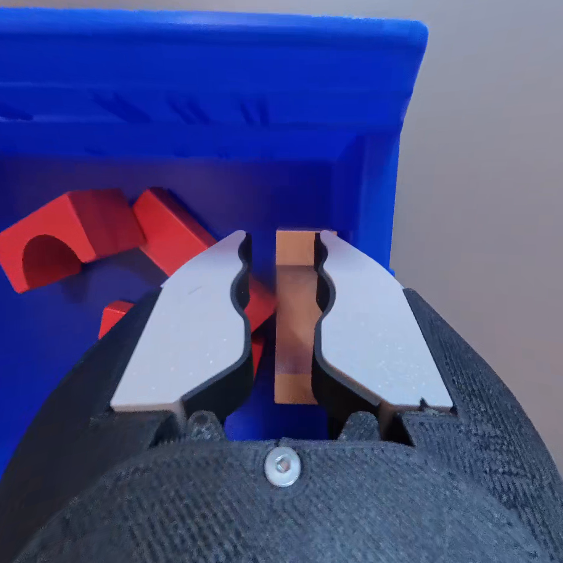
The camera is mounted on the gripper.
**Question:** The surface at x=431, y=108 and the surface at x=226, y=206: distance, in cm?
**Answer:** 12.5 centimeters

**Question:** The surface at x=263, y=288 and the surface at x=52, y=558: distance, in cm?
**Answer:** 13.8 centimeters

**Question:** The surface at x=432, y=319 and the surface at x=325, y=22: distance, in cm?
**Answer:** 7.8 centimeters

**Question:** Looking at this photo, is the surface at x=52, y=558 farther from the camera than the surface at x=417, y=31? (yes/no)
**Answer:** no

**Question:** The surface at x=432, y=319 — depth, in cm?
**Answer:** 8.4 centimeters

